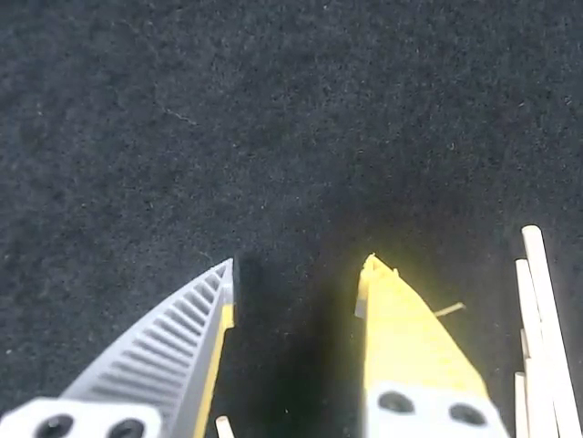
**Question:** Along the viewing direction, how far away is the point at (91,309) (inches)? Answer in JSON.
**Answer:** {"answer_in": 5.2}

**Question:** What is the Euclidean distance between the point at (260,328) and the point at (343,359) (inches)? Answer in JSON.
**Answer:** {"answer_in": 1.4}

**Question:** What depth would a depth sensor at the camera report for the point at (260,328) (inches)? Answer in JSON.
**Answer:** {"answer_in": 5.7}

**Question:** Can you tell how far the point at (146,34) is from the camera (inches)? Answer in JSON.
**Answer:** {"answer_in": 5.0}

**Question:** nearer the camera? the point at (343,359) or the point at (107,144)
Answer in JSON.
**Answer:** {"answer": "point at (107,144)"}

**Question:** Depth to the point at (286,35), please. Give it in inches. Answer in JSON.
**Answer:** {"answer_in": 5.4}

